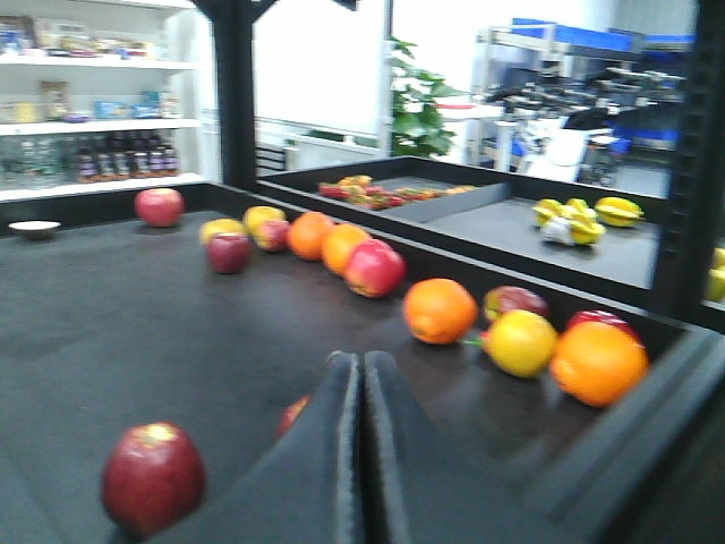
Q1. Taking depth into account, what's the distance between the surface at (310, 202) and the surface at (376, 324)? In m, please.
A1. 0.560 m.

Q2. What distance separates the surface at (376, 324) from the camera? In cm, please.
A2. 83.1 cm.

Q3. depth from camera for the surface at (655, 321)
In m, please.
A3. 0.728 m.

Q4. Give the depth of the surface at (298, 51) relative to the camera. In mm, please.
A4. 2127 mm.

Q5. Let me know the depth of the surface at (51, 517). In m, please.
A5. 0.456 m.

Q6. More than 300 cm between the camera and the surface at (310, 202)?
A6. Nope.

